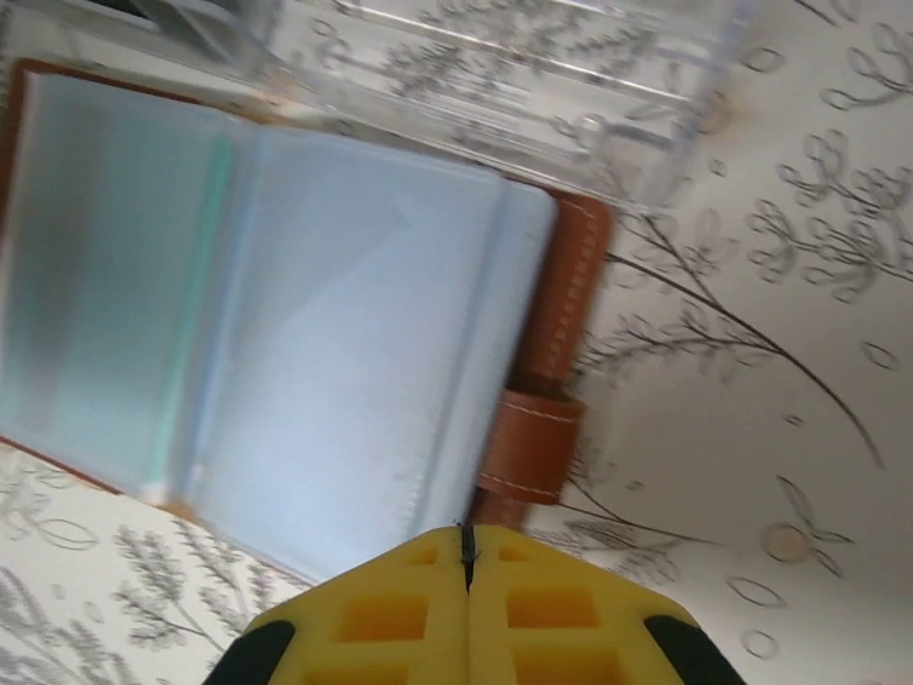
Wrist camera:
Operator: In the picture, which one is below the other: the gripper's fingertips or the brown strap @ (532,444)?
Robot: the gripper's fingertips
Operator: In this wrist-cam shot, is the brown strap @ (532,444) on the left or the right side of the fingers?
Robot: right
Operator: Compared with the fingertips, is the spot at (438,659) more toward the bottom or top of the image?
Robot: bottom
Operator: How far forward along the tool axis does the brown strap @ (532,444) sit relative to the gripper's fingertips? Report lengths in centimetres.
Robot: 2.3 centimetres
